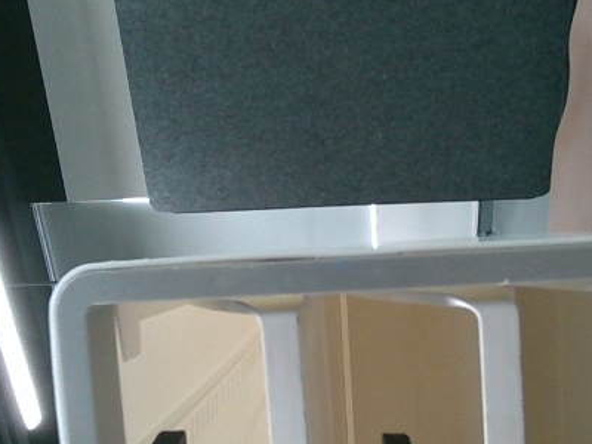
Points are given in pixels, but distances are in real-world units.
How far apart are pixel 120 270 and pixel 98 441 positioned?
55 mm

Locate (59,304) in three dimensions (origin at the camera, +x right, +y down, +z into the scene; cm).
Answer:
(-7.2, 2.5, 17.6)

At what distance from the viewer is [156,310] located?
223 mm

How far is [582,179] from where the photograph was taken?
503 mm

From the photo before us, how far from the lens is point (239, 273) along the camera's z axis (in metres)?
0.171

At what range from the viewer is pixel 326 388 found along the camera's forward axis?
0.201 m

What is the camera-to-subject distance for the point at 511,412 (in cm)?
16.9

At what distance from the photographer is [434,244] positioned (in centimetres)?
17.8

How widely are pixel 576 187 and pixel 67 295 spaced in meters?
0.477

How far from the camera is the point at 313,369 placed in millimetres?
182

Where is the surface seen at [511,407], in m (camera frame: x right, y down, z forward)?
(0.066, 0.057, 0.169)

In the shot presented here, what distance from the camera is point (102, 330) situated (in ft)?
0.605

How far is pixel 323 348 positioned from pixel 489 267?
73mm

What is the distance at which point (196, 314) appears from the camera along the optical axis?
0.272 meters

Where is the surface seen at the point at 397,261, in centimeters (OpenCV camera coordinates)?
(3.0, 1.2, 16.8)

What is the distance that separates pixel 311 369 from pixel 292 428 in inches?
0.76

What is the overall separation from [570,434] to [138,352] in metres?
0.212
